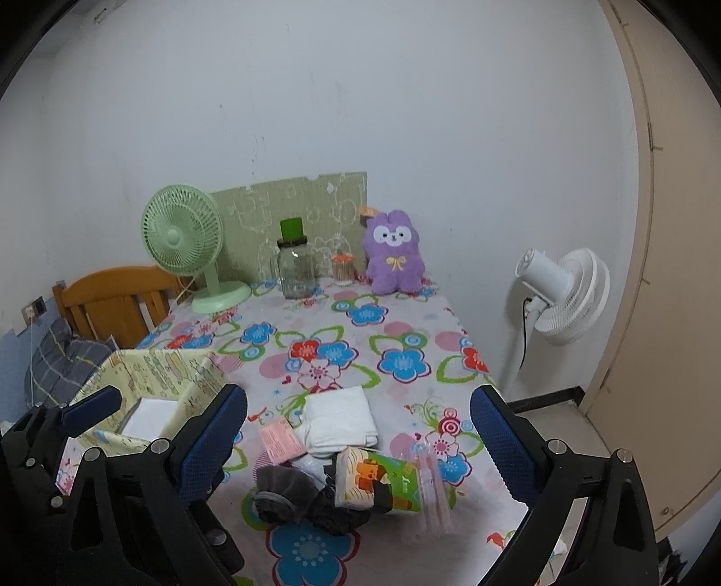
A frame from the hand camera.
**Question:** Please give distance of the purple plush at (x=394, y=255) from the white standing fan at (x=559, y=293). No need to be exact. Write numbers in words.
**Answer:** Four hundred fifty-seven millimetres

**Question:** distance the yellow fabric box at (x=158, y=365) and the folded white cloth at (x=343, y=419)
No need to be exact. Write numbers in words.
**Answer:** Two hundred seventy millimetres

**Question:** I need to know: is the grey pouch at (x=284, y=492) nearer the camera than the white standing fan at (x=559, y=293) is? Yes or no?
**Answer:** Yes

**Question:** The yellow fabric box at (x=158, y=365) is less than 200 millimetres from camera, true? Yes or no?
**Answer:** No

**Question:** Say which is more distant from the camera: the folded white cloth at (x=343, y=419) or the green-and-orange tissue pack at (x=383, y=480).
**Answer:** The folded white cloth

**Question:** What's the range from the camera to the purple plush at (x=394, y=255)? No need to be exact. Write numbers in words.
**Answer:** Six hundred twenty-nine millimetres

